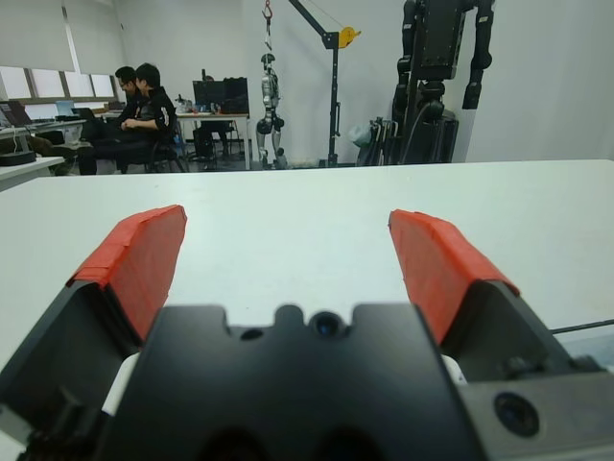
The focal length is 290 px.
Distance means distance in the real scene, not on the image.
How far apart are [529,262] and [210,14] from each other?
4.251m

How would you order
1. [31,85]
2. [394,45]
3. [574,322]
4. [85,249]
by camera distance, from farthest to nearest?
[31,85], [394,45], [85,249], [574,322]

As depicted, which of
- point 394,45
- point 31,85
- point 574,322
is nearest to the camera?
point 574,322

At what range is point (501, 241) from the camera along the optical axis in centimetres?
33.4

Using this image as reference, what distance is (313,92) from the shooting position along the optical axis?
258.1cm

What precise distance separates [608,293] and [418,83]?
1309mm

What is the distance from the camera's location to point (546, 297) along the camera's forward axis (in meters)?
0.235

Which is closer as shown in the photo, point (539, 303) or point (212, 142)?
point (539, 303)

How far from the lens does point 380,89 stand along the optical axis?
7.999 feet

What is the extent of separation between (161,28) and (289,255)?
14.712 feet

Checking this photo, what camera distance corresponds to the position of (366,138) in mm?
2079

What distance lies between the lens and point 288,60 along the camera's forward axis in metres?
2.518

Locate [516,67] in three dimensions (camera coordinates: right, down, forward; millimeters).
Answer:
(1723, -1313, 2136)

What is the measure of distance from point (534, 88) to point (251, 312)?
2.952 meters

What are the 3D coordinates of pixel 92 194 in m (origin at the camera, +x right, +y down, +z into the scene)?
(-0.370, -0.089, 0.543)

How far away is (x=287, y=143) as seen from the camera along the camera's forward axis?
2.812 metres

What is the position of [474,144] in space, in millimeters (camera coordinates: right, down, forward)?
(1569, -819, 2431)

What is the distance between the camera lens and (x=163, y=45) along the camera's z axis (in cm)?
362.9

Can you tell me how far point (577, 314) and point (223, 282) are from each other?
0.284 metres

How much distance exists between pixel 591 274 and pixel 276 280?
29.8 centimetres

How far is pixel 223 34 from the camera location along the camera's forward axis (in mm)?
3416

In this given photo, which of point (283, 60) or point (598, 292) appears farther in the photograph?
point (283, 60)
